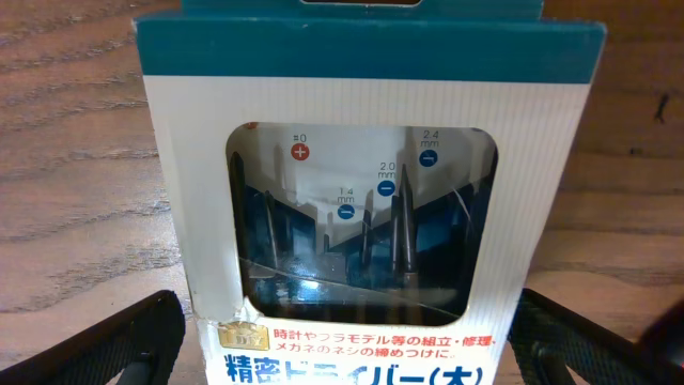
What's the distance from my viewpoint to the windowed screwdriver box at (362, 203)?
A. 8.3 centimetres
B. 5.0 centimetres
A.
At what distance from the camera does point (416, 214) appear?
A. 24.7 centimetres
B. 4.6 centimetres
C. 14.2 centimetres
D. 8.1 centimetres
D.
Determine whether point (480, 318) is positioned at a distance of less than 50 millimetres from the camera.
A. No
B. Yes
A.
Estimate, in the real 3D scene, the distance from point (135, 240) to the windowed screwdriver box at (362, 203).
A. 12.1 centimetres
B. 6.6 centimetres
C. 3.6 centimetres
B.
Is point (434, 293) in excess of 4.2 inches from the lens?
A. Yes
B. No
B.
